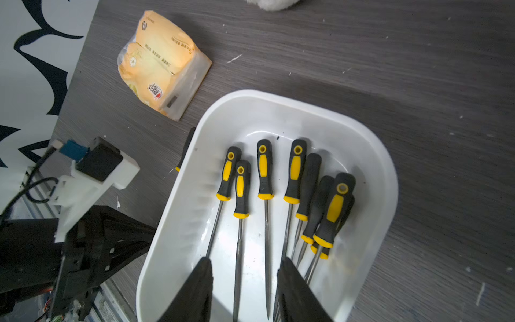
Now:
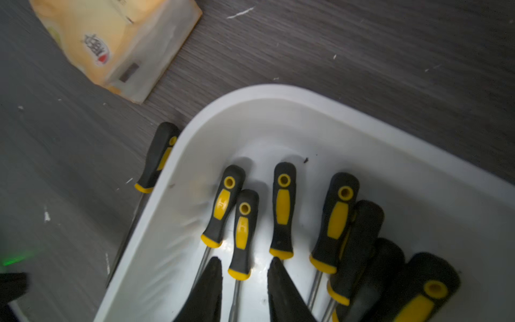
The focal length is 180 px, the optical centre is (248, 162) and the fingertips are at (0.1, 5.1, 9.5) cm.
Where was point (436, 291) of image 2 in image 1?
[343, 189]
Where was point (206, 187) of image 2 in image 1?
[217, 159]
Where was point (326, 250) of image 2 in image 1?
[291, 189]
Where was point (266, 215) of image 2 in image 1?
[256, 176]
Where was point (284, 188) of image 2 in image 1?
[263, 153]
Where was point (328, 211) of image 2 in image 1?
[289, 163]
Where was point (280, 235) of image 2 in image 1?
[263, 184]
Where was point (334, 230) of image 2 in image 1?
[294, 174]
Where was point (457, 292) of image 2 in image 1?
[355, 188]
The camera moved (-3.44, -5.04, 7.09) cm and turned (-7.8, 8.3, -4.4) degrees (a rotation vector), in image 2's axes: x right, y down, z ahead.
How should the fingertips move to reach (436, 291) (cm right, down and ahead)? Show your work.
Match in image 1: (343, 189)
Lens distortion: small
Corrected for the turn = (343, 189) rotated by (7.8, -8.3, 4.4) degrees = (310, 169)
Disparity in x = 310 − 436 = -126 px
Pixels from centre = 310 − 248 = 62 px
Depth = (focal length × move right − pixels from centre × move ahead) / disparity = (180 × (-3.44) − 62 × 7.09) / (-126) = (-619.2 − 439.58) / (-126) = -1058.78 / (-126) = 8.4 cm
Right of the camera ≈ 8.8 cm
Down from the camera ≈ 5.6 cm
From the fingertips = (right, down, depth) − fingertips = (8.8, 5.6, 8.4) − (0.1, 5.1, 9.5) = (8.7, 0.5, -1.1) cm
Between the fingers? no
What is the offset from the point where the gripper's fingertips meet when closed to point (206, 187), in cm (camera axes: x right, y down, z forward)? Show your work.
Match in image 1: (217, 159)
Lens distortion: small
Corrected for the turn = (217, 159) rotated by (7.8, -8.3, 4.4) degrees = (190, 130)
Disparity in y = 130 − 187 = -57 px
Pixels from centre = 130 − 162 = -32 px
Depth = (focal length × move down − pixels from centre × move ahead) / disparity = (180 × (-5.04) − (-32) × 7.09) / (-57) = (-907.2 − (-226.88)) / (-57) = -680.32 / (-57) = 11.9 cm
Right of the camera ≈ -2.7 cm
Down from the camera ≈ 1.5 cm
From the fingertips = (right, down, depth) − fingertips = (-2.7, 1.5, 11.9) − (0.1, 5.1, 9.5) = (-2.8, -3.6, 2.4) cm
Between the fingers? no
